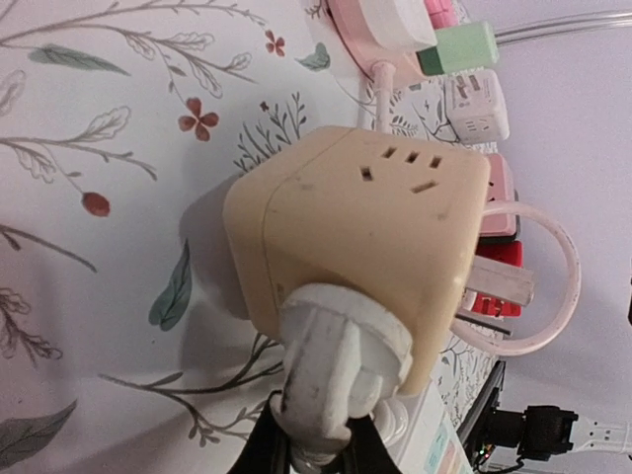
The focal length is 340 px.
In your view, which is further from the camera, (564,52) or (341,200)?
(564,52)

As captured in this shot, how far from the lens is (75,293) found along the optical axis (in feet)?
0.223

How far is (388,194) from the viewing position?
7.3 cm

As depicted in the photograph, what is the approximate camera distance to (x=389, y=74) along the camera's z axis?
168 mm

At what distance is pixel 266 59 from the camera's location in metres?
0.121

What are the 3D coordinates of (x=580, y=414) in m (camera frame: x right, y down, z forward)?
(0.589, 0.400, 0.504)

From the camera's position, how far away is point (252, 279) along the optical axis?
0.279ft

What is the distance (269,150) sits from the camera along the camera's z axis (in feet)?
0.398

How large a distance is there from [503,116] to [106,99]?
0.327 m

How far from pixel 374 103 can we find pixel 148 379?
0.585 feet

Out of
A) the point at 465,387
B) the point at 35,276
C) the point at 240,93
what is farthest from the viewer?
the point at 465,387

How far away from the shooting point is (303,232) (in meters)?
0.072

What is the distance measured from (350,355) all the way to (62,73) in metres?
0.097

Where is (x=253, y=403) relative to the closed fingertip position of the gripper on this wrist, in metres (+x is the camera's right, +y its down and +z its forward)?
(-0.022, 0.009, 0.017)

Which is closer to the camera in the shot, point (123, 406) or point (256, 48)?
point (123, 406)

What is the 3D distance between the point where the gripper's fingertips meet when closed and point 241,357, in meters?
0.030

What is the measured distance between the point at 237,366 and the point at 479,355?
1.324 feet

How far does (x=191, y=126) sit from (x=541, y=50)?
81.7 cm

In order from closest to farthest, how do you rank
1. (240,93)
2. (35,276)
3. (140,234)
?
(35,276)
(140,234)
(240,93)

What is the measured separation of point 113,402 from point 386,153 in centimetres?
10.2

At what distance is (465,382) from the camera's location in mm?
343

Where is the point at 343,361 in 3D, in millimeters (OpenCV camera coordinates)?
(6, 25, 61)

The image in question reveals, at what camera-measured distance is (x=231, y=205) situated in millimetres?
80

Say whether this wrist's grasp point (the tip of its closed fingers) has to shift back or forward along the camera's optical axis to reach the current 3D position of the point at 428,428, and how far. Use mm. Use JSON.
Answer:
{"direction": "forward", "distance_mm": 66}

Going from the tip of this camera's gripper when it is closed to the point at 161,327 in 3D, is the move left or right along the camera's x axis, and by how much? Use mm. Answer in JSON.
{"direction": "left", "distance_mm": 43}

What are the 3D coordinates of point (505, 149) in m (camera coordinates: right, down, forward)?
(0.414, -0.178, 0.631)

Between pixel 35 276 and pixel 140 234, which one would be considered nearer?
pixel 35 276
